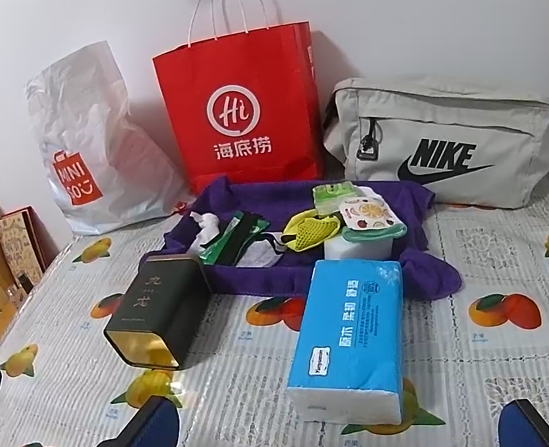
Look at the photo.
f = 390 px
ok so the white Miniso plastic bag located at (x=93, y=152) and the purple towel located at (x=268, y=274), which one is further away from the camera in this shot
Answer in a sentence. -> The more distant is the white Miniso plastic bag.
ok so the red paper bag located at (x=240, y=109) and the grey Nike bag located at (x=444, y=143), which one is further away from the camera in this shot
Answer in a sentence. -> The more distant is the red paper bag.
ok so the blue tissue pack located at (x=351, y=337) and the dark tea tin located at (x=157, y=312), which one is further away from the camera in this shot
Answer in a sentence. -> The more distant is the dark tea tin.
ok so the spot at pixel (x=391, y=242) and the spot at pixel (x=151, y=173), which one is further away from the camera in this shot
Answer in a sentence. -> The more distant is the spot at pixel (x=151, y=173).
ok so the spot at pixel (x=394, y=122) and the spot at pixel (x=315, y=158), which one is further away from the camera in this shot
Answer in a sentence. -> The more distant is the spot at pixel (x=315, y=158).
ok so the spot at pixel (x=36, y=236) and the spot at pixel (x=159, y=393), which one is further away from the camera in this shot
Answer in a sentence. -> The more distant is the spot at pixel (x=36, y=236).
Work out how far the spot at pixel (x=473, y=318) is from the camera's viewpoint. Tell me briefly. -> Roughly 35.0 centimetres.
